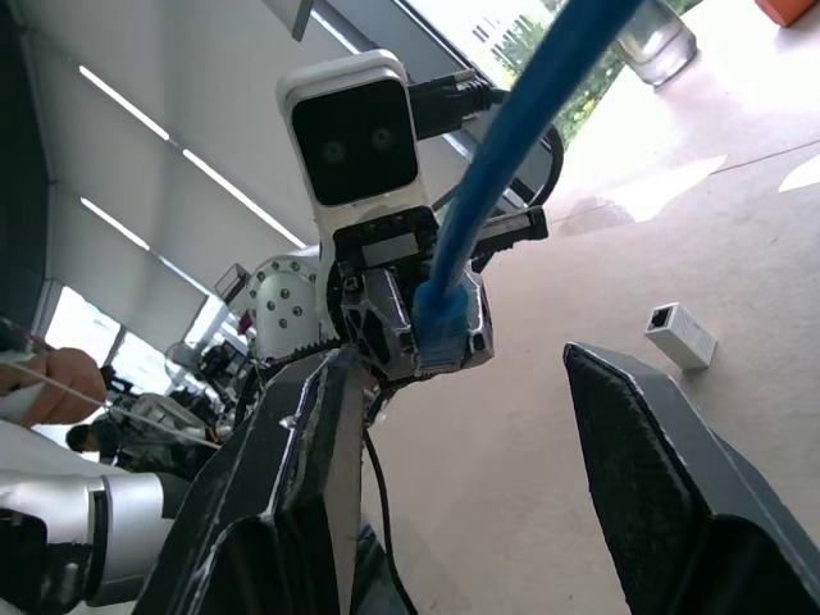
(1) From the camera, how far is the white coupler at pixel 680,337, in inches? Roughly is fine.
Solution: 11
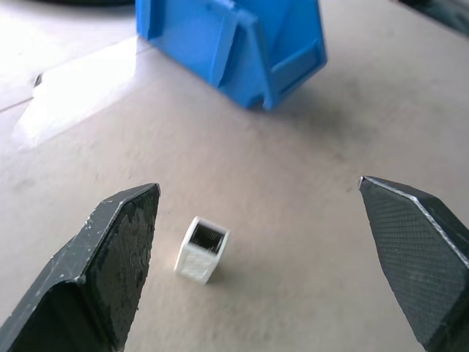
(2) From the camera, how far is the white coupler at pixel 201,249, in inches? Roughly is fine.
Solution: 5
